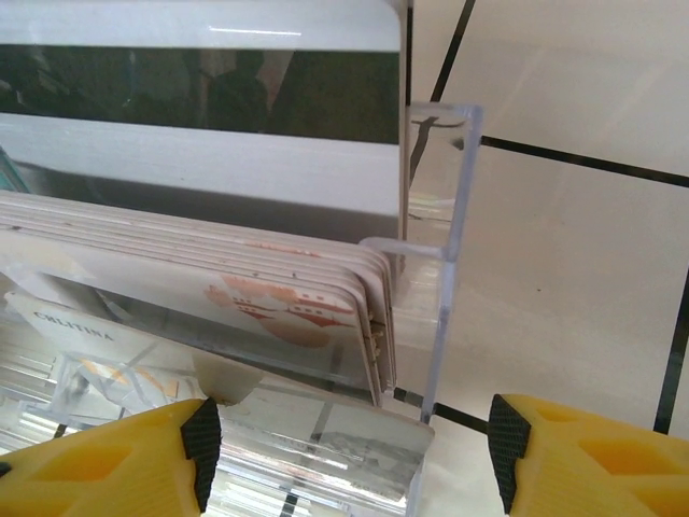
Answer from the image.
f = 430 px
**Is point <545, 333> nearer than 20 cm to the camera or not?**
Yes

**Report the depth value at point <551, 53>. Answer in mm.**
167 mm

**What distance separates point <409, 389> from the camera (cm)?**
14.6 cm

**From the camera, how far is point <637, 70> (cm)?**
15.7 cm

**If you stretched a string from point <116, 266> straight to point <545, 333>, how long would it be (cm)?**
12.8 cm

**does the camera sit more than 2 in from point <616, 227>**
Yes

